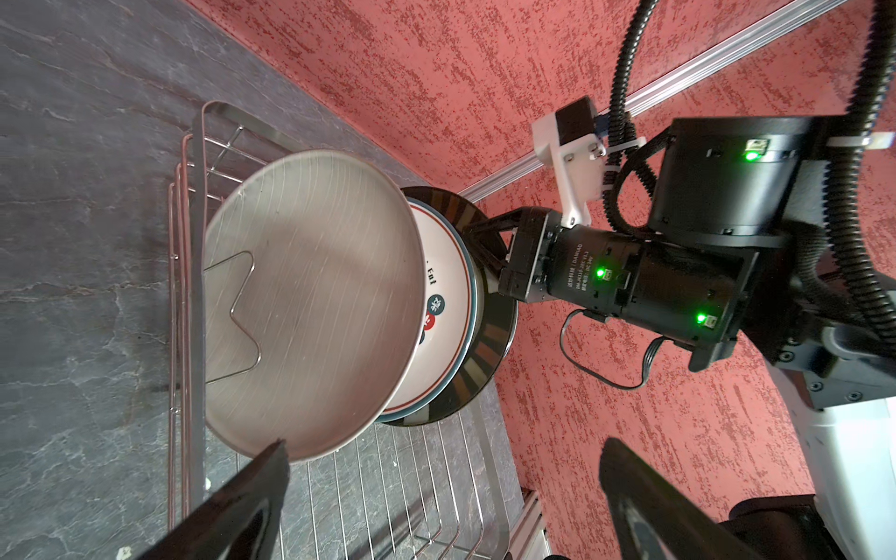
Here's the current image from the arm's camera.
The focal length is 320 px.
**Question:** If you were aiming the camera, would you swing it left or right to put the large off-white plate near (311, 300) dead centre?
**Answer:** left

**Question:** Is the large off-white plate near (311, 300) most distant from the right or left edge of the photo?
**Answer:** right

